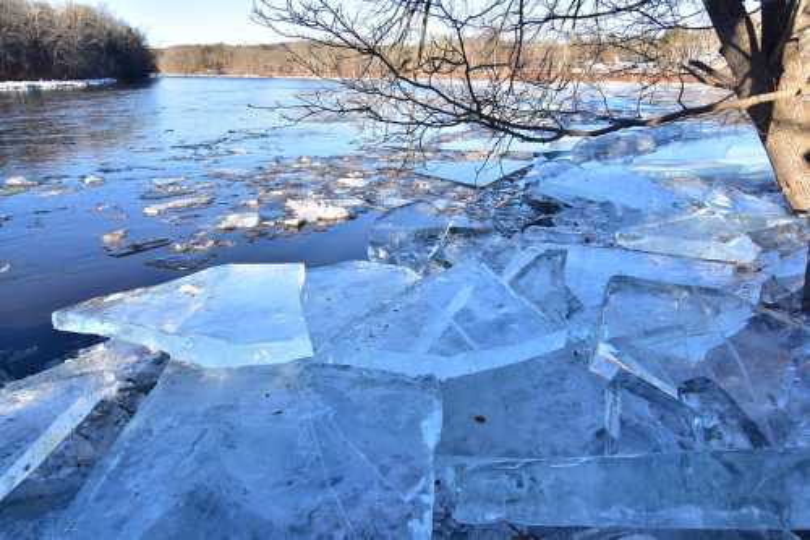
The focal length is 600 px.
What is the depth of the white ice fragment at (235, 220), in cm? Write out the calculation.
Opposite edges: (217, 224), (259, 221)
Actual span ≈ 38.1 cm
Span in pixels = sqrt((259 - 217)^2 + (224 - 221)^2) = 42 px
Depth = focal length * actual span / span in pixels = 600 * 38.1 / 42 = 544.3 cm
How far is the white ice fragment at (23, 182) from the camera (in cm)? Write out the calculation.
Opposite edges: (3, 182), (38, 182)
Actual span ≈ 40.3 cm
Span in pixels = 38 - 3 = 35 px
Depth = focal length * actual span / span in pixels = 600 * 40.3 / 35 = 690.9 cm
